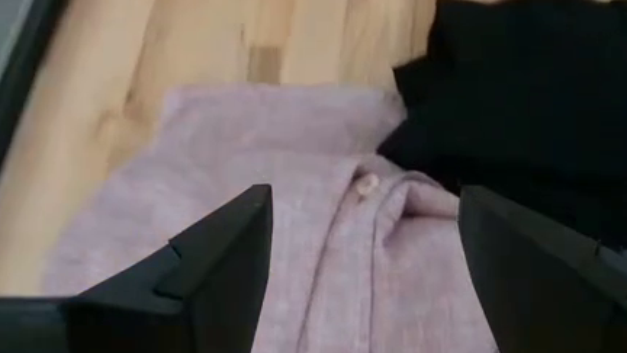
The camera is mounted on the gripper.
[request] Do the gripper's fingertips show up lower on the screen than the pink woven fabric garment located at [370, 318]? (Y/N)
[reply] N.
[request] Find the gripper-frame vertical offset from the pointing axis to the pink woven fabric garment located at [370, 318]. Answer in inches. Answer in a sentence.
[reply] The up/down offset of the pink woven fabric garment located at [370, 318] from the tool axis, in the gripper frame, is 4.2 inches down.
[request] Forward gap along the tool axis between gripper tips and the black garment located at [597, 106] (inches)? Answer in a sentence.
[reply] Measured along the approach axis, the fingertips are short of the black garment located at [597, 106] by 5.4 inches.
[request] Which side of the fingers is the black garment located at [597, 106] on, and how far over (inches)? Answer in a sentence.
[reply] The left-right offset of the black garment located at [597, 106] with respect to the end effector is 5.2 inches right.
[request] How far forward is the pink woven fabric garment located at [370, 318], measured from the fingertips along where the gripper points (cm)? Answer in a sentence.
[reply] Moving straight along its axis, the tool tip reaches the level of the pink woven fabric garment located at [370, 318] after 8.2 centimetres.
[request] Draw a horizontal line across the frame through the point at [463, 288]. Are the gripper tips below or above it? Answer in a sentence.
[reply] In the frame, the gripper tips are above the point at [463, 288].
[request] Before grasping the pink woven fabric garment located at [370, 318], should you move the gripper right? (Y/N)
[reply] Y
